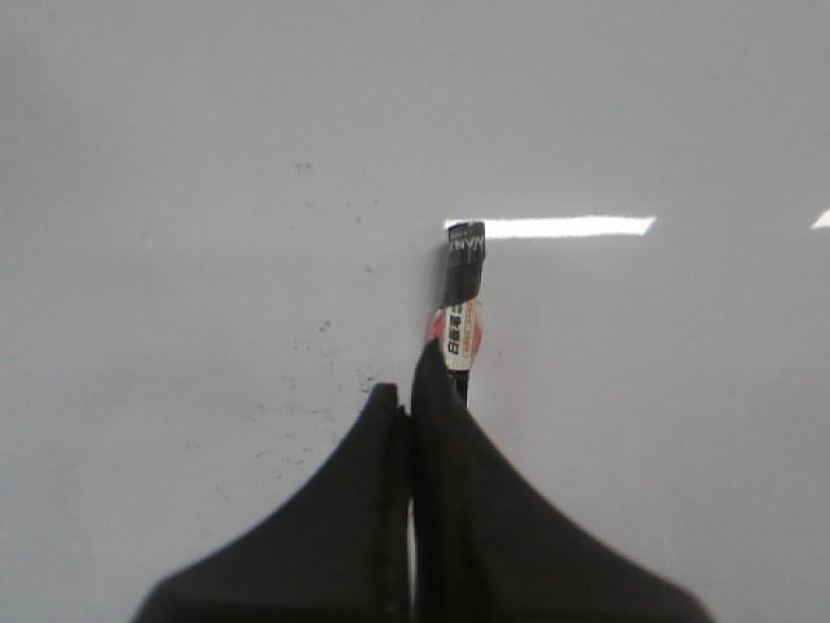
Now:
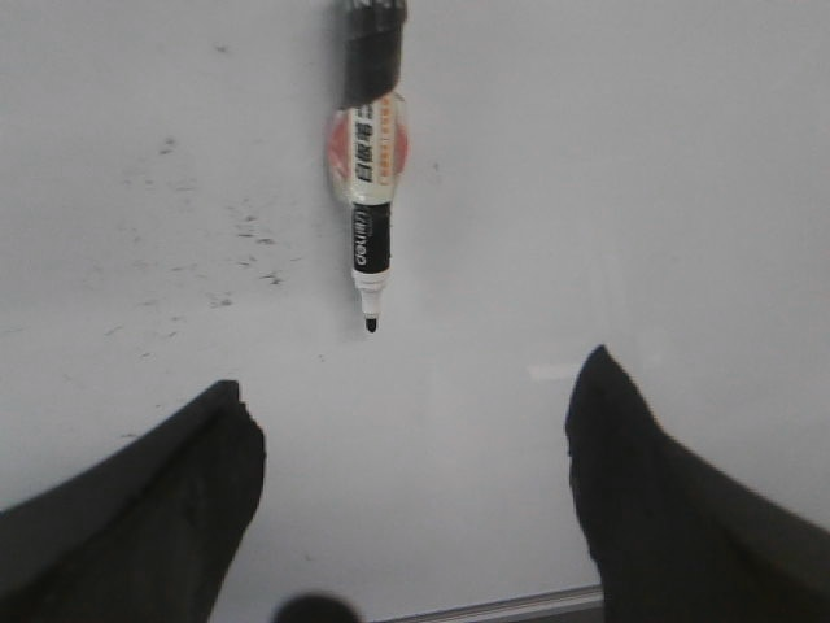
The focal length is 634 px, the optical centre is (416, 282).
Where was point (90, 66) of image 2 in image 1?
[290, 275]
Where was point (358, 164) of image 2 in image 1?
[450, 342]
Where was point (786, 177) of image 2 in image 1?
[759, 381]
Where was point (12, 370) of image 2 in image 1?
[182, 480]
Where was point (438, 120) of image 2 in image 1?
[503, 321]
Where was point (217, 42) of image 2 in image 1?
[368, 265]
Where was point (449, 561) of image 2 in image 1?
out of view
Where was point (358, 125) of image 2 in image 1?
[452, 317]
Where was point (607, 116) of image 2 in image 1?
[619, 327]
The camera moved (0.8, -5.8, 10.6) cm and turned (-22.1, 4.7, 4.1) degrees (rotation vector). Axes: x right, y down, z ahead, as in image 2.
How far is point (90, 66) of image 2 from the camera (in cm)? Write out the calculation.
Same point in image 1: (290, 275)
Lens distortion: small
Corrected for the turn = (290, 275) rotated by (22.1, -4.7, -4.1) degrees = (212, 26)
Parallax in x = 212 − 90 = 122 px
Pixels from centre = 212 − 416 = -204 px
Depth = (focal length × move right − pixels from centre × move ahead) / parallax = (634 × 0.8 − (-204) × 10.6) / 122 = (507.2 − (-2162.4)) / 122 = 2669.6 / 122 = 21.9 cm
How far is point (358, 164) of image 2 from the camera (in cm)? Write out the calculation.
Same point in image 1: (450, 342)
Lens distortion: small
Corrected for the turn = (450, 342) rotated by (22.1, -4.7, -4.1) degrees = (393, 91)
Parallax in y = 91 − 164 = -73 px
Pixels from centre = 91 − 282 = -191 px
Depth = (focal length × move down − pixels from centre × move ahead) / parallax = (634 × (-5.8) − (-191) × 10.6) / (-73) = (-3677.2 − (-2024.6)) / (-73) = -1652.6 / (-73) = 22.6 cm
